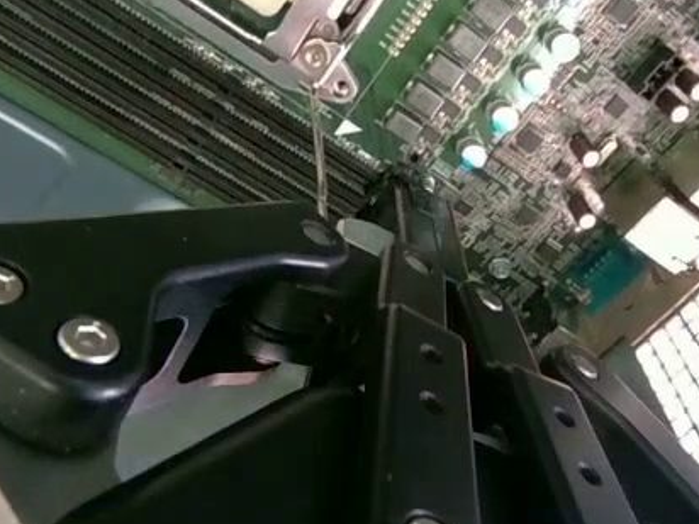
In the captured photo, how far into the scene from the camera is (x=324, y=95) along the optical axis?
20.8cm

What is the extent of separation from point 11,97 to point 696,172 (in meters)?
0.21

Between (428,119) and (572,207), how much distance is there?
0.190 ft

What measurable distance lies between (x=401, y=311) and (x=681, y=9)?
0.15 meters

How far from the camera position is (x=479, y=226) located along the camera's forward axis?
9.13 inches

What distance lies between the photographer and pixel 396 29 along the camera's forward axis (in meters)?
0.20

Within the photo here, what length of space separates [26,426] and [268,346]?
0.05 metres

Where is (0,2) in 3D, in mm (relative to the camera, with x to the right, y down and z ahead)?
(-101, -75, 195)

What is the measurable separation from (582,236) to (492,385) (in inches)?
5.65

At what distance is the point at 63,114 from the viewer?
21.4 cm

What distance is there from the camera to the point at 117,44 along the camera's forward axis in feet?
0.66

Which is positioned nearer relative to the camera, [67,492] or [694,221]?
[67,492]

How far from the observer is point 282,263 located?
0.10m

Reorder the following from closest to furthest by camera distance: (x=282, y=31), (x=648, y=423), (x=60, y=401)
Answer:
1. (x=60, y=401)
2. (x=648, y=423)
3. (x=282, y=31)

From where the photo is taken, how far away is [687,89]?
0.638 ft

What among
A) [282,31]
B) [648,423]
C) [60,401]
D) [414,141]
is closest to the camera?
[60,401]

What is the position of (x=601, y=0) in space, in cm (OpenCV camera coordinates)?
(7.3, -7.6, 19.2)

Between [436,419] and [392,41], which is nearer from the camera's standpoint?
[436,419]

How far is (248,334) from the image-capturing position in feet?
0.36

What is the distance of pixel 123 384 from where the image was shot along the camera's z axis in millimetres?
72

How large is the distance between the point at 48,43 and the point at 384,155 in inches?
4.23

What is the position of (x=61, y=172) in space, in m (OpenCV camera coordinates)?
(-0.090, -0.028, 0.210)

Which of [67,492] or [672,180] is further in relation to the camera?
[672,180]
